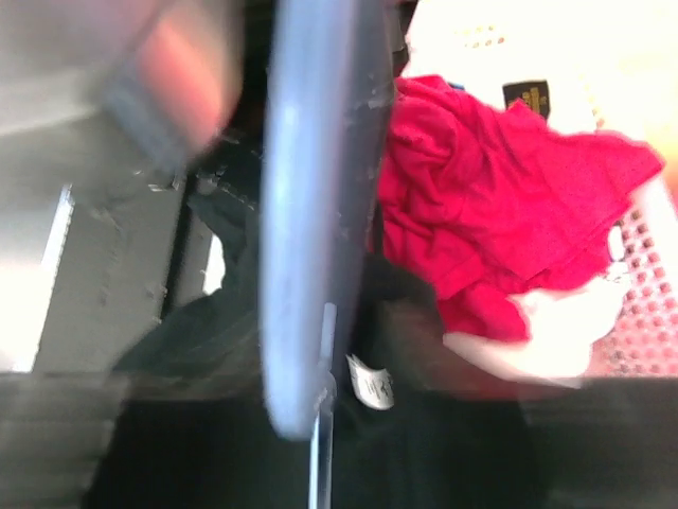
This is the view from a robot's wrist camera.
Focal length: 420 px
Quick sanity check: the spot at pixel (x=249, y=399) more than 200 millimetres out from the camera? no
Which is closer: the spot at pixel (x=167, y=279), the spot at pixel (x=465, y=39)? the spot at pixel (x=465, y=39)
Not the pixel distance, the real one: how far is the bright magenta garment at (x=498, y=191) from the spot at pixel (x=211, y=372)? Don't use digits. two hundred ninety-three millimetres
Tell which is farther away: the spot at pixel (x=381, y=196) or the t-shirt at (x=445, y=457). the spot at pixel (x=381, y=196)
